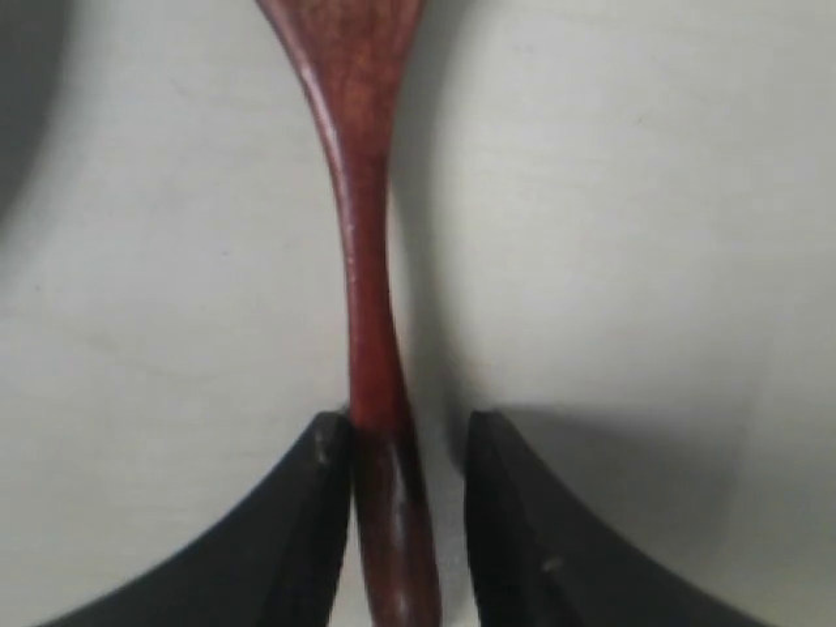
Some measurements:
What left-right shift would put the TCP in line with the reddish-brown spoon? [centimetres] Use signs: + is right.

-0.9

